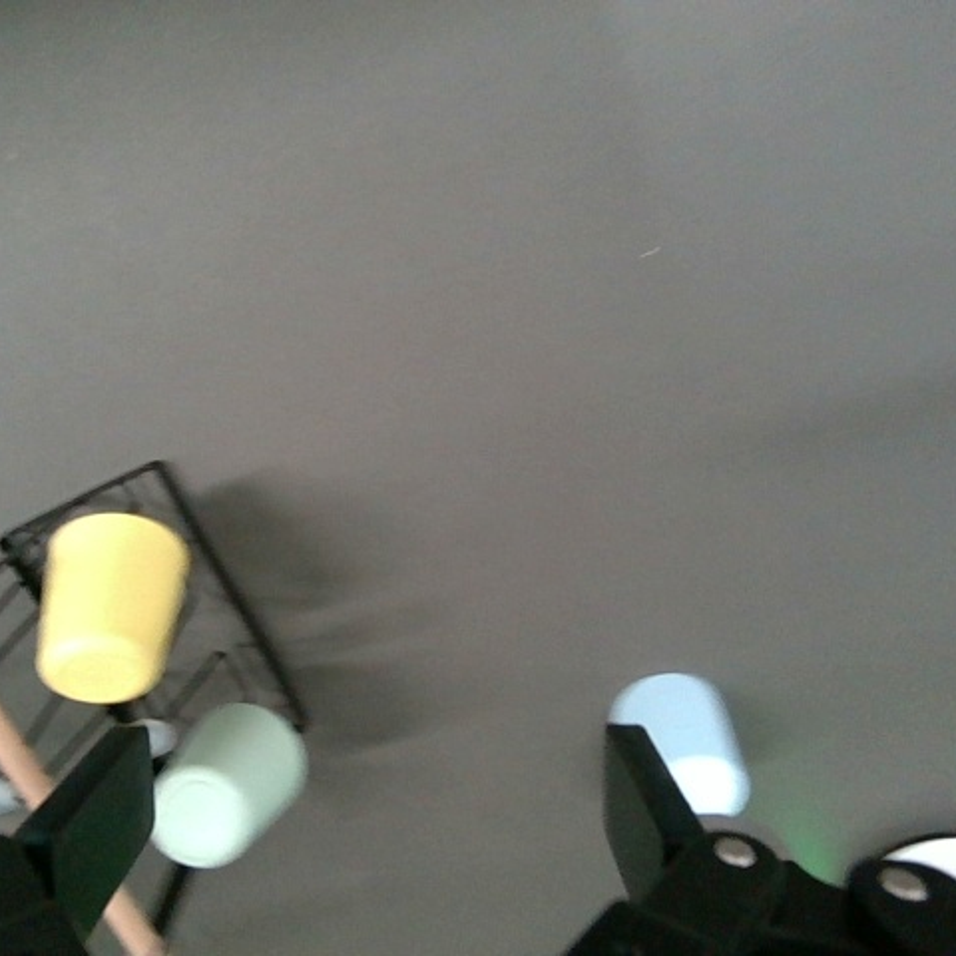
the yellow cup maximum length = 11 centimetres
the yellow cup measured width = 7 centimetres
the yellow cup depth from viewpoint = 41 centimetres
